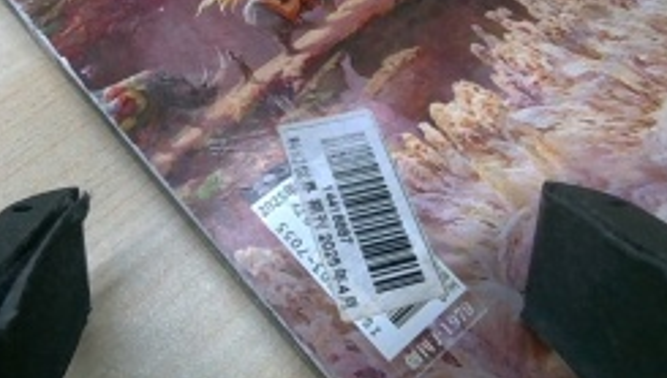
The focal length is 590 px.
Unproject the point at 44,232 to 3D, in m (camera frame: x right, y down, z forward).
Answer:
(-0.039, 0.006, 0.075)

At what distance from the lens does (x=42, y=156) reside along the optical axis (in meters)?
0.11

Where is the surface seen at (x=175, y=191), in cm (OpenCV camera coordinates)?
(-2.9, 0.1, 10.7)

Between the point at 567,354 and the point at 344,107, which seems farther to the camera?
the point at 344,107

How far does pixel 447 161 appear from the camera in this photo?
4.60 inches

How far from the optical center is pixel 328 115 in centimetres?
11.8

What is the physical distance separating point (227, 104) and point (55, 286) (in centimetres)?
5.3

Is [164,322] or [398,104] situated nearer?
[164,322]

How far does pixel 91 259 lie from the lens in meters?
0.10

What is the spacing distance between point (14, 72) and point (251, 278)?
71mm

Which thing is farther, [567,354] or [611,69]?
[611,69]

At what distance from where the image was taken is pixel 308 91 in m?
0.12

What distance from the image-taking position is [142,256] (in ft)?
0.35

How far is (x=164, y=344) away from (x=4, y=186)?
0.04 m

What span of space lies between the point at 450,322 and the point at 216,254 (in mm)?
42

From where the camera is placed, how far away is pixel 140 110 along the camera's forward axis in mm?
113

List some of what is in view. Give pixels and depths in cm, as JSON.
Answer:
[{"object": "barcode sticker", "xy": [366, 210], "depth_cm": 10.9}]

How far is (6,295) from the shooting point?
64 mm
